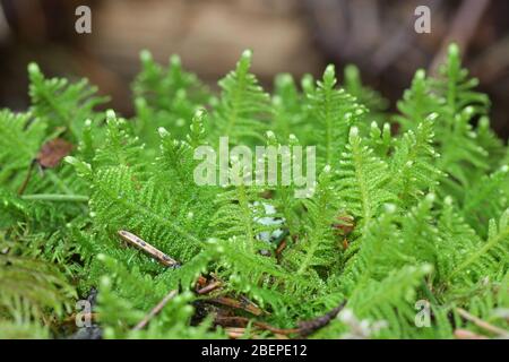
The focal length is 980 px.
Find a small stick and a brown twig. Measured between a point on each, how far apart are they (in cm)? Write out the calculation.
Small stick: pixel (148, 249), depth ≈ 30.8 cm
Brown twig: pixel (282, 332), depth ≈ 28.9 cm
Gap in the image plane ≈ 4.7 cm
Depth gap = 30.8 − 28.9 = 1.9 cm
Total distance = √(gap in the image plane² + depth gap²) = √(4.7² + 1.9²) = 5.1 cm
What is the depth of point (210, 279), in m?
0.305
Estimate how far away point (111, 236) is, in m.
0.314
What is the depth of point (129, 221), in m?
0.306
